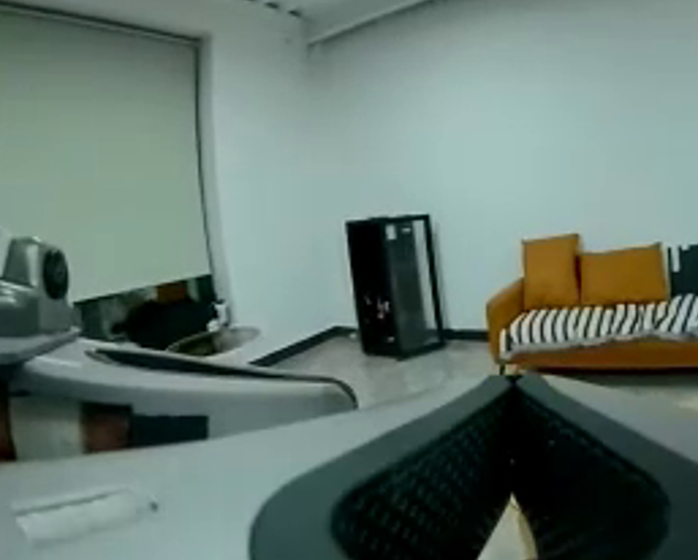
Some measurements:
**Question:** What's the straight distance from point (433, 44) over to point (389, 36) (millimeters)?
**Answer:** Approx. 460 millimeters.

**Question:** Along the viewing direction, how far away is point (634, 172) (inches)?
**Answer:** Approx. 79.8 inches.

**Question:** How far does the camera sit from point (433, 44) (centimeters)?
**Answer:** Approx. 281.5 centimeters.

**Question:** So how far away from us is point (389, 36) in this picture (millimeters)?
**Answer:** Approx. 3081 millimeters.

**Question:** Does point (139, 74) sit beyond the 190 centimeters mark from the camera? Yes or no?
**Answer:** Yes.

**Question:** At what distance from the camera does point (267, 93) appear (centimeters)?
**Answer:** Approx. 341.5 centimeters.

